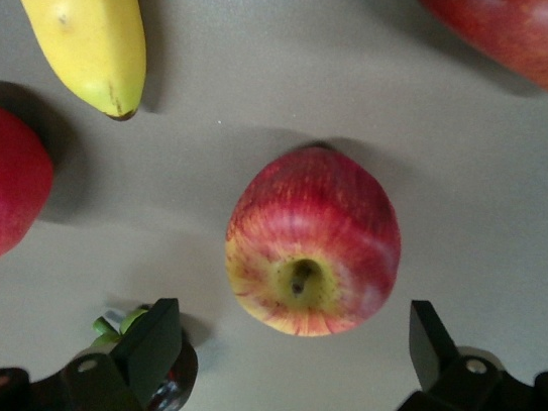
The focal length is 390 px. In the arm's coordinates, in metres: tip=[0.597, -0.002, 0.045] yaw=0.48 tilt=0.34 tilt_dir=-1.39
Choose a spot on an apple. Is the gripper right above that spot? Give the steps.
Apple: pixel (314, 254)
Where the gripper would land: (294, 320)
Offset right in the image ≈ 0.011 m
Offset up in the image ≈ 0.042 m
Image right, in the arm's axes = (cos(yaw), sin(yaw)) = (cos(0.48), sin(0.48)) = (0.887, 0.462)
Image up, in the arm's axes = (-sin(yaw), cos(yaw)) = (-0.462, 0.887)
Move = offset right · image right + offset up · image up = 0.011 · (0.887, 0.462) + 0.042 · (-0.462, 0.887) = (-0.010, 0.042) m
New position = tip + move = (0.597, -0.002) + (-0.010, 0.042) = (0.587, 0.040) m
Length of the move = √((-0.010)² + 0.042²) = 0.043 m
Lined up (within 0.02 m)? 0.043 ≥ 0.02, so no
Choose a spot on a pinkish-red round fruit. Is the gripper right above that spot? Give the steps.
Pinkish-red round fruit: pixel (12, 179)
Where the gripper would land: (294, 320)
Offset right in the image ≈ -0.122 m
Offset up in the image ≈ 0.057 m
Image right, in the arm's axes = (cos(yaw), sin(yaw)) = (cos(0.48), sin(0.48)) = (0.887, 0.462)
Image up, in the arm's axes = (-sin(yaw), cos(yaw)) = (-0.462, 0.887)
Move = offset right · image right + offset up · image up = -0.122 · (0.887, 0.462) + 0.057 · (-0.462, 0.887) = (-0.135, -0.006) m
New position = tip + move = (0.597, -0.002) + (-0.135, -0.006) = (0.462, -0.008) m
Length of the move = √((-0.135)² + (-0.006)²) = 0.135 m
Lined up (within 0.02 m)? 0.135 ≥ 0.02, so no
